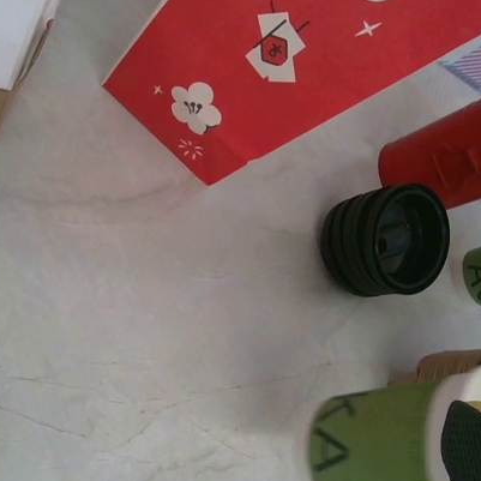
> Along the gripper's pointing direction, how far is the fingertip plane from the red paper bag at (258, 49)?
8.3 inches
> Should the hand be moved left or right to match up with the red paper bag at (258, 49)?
right
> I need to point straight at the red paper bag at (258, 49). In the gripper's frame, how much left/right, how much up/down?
right by 1.1 inches, up by 2.3 inches
